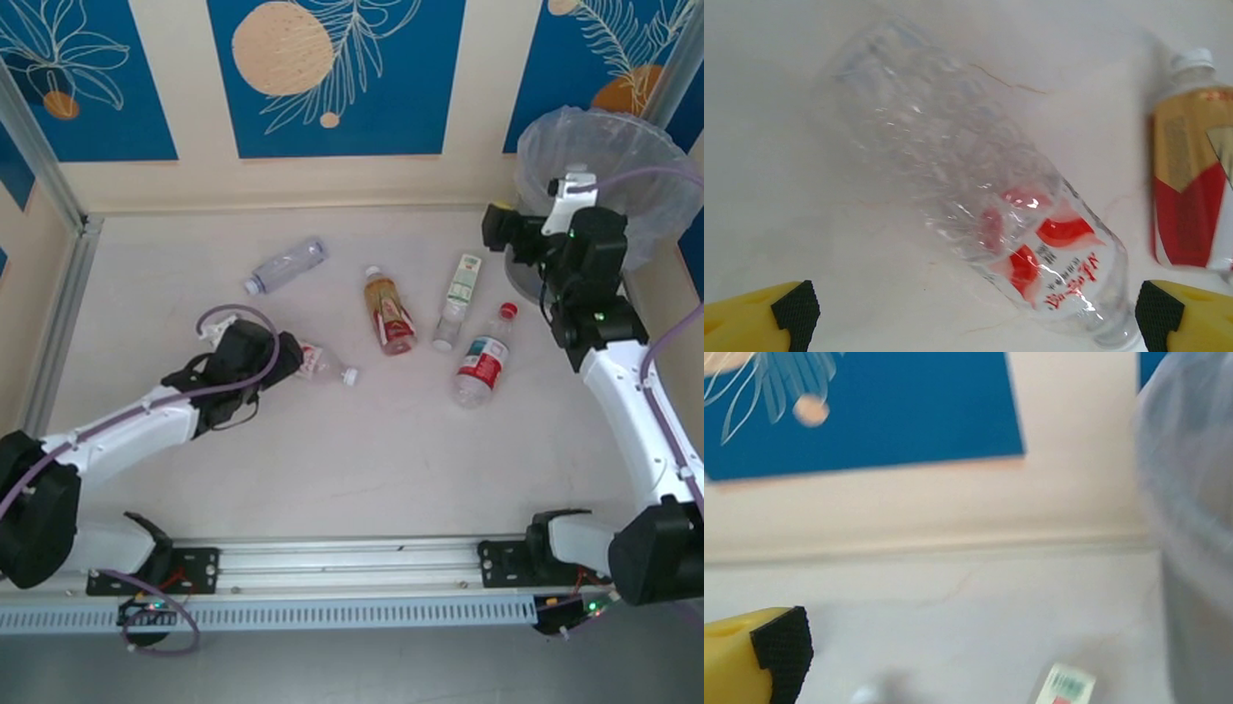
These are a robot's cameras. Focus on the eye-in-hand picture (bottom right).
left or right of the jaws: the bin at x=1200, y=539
Right
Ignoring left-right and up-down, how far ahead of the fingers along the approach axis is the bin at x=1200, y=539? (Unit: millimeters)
96 mm
